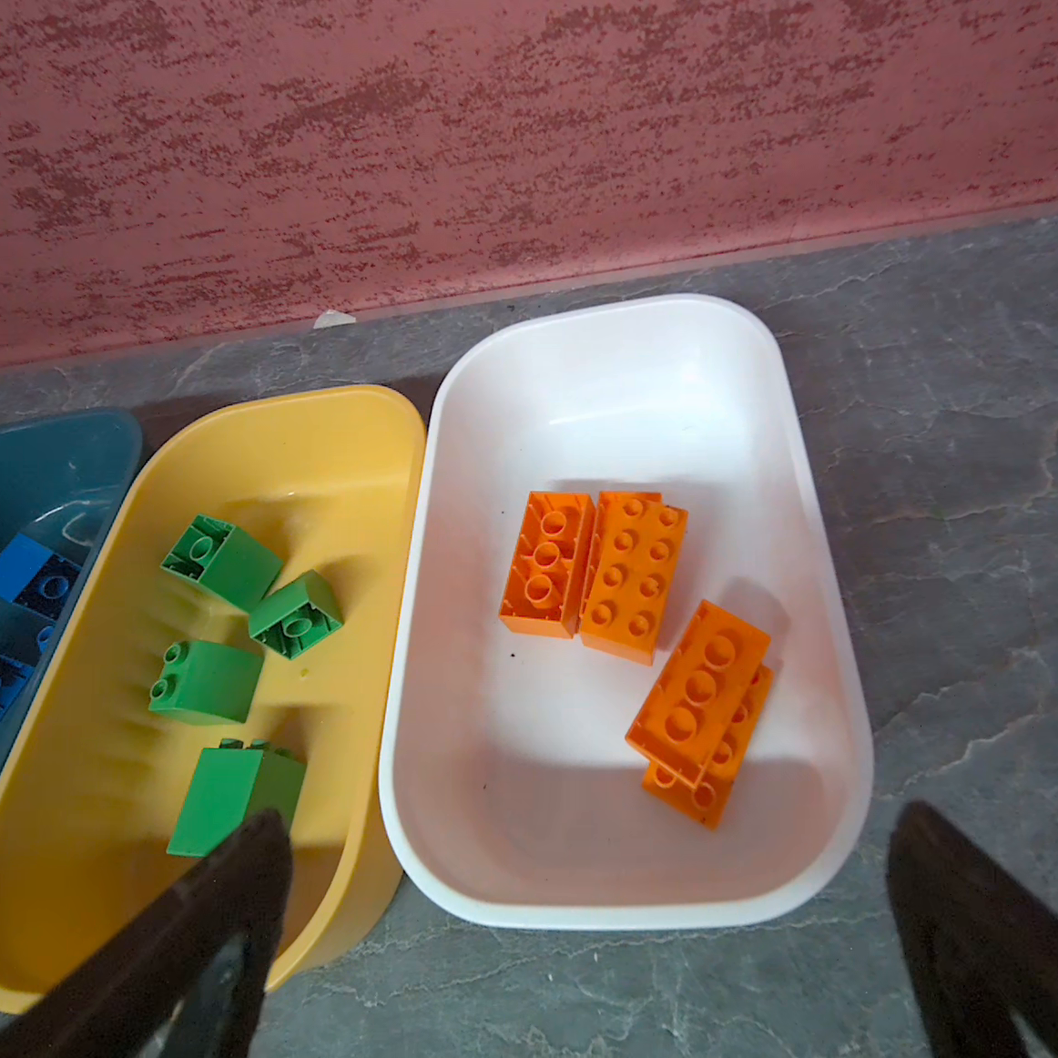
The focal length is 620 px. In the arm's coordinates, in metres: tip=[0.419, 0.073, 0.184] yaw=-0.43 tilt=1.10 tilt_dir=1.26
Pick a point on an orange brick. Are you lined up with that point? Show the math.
Orange brick: pixel (691, 707)
Spot straight below the gripper: (658, 900)
Error right in the image ≈ 0.012 m
Error up in the image ≈ 0.064 m
Image right, in the arm's axes = (cos(yaw), sin(yaw)) = (cos(-0.43), sin(-0.43)) = (0.909, -0.417)
Image up, in the arm's axes = (-sin(yaw), cos(yaw)) = (0.417, 0.909)
Move = error right × image right + error up × image up = 0.012 × (0.909, -0.417) + 0.064 × (0.417, 0.909) = (0.038, 0.053) m
Goal = tip + move = (0.419, 0.073) + (0.038, 0.053) = (0.457, 0.126) m
Length of the move = √(0.038² + 0.053²) = 0.065 m
Lined up (within 0.02 m)? 0.065 ≥ 0.02, so no
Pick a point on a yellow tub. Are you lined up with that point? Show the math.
Yellow tub: pixel (302, 468)
Spot straight below the gripper: (658, 900)
Error right in the image ≈ -0.196 m
Error up in the image ≈ 0.209 m
Image right, in the arm's axes = (cos(yaw), sin(yaw)) = (cos(-0.43), sin(-0.43)) = (0.909, -0.417)
Image up, in the arm's axes = (-sin(yaw), cos(yaw)) = (0.417, 0.909)
Move = error right × image right + error up × image up = -0.196 × (0.909, -0.417) + 0.209 × (0.417, 0.909) = (-0.091, 0.272) m
Goal = tip + move = (0.419, 0.073) + (-0.091, 0.272) = (0.328, 0.345) m
Length of the move = √((-0.091)² + 0.272²) = 0.287 m
Lined up (within 0.02 m)? 0.287 ≥ 0.02, so no
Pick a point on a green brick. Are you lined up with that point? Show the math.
Green brick: pixel (218, 554)
Spot straight below the gripper: (658, 900)
Error right in the image ≈ -0.210 m
Error up in the image ≈ 0.144 m
Image right, in the arm's axes = (cos(yaw), sin(yaw)) = (cos(-0.43), sin(-0.43)) = (0.909, -0.417)
Image up, in the arm's axes = (-sin(yaw), cos(yaw)) = (0.417, 0.909)
Move = error right × image right + error up × image up = -0.210 × (0.909, -0.417) + 0.144 × (0.417, 0.909) = (-0.131, 0.218) m
Goal = tip + move = (0.419, 0.073) + (-0.131, 0.218) = (0.288, 0.291) m
Length of the move = √((-0.131)² + 0.218²) = 0.254 m
Lined up (within 0.02 m)? 0.254 ≥ 0.02, so no
